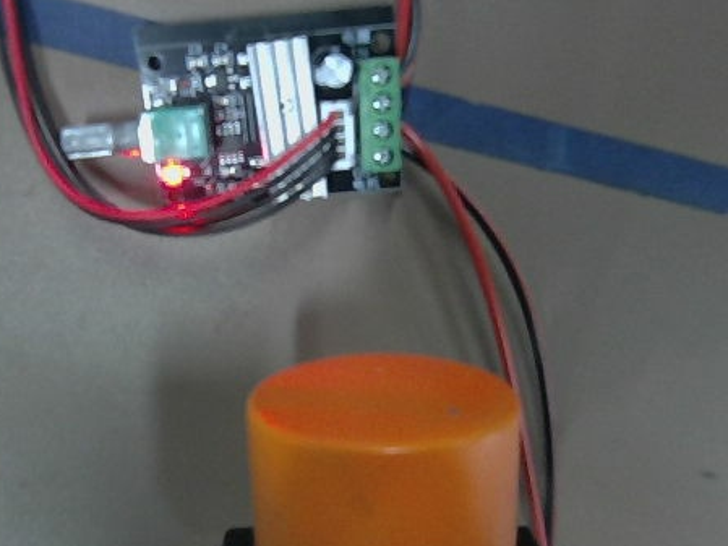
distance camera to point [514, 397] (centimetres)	13.4
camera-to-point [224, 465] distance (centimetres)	18.6
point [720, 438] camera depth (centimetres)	20.2
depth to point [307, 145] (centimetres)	16.9
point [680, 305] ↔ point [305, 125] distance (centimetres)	10.4
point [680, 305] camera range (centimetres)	19.4
